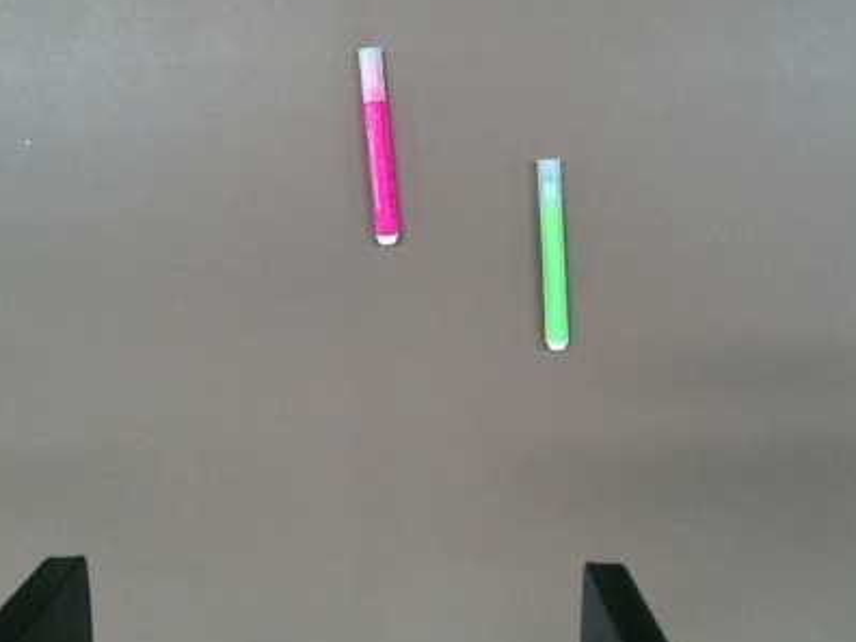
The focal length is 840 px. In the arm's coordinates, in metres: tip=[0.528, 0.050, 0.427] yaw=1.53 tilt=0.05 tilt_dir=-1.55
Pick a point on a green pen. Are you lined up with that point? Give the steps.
Green pen: pixel (550, 253)
Going straight down, the gripper lands at: (410, 291)
Error right in the image ≈ 0.098 m
Error up in the image ≈ 0.026 m
Image right, in the arm's axes = (cos(yaw), sin(yaw)) = (cos(1.53), sin(1.53)) = (0.041, 0.999)
Image up, in the arm's axes = (-sin(yaw), cos(yaw)) = (-0.999, 0.041)
Move = error right * image right + error up * image up = 0.098 * (0.041, 0.999) + 0.026 * (-0.999, 0.041) = (-0.022, 0.099) m
New position = tip + move = (0.528, 0.050) + (-0.022, 0.099) = (0.506, 0.149) m
Length of the move = sqrt((-0.022)^2 + 0.099^2) = 0.101 m
Lined up (within 0.02 m)? 0.101 >= 0.02, so no
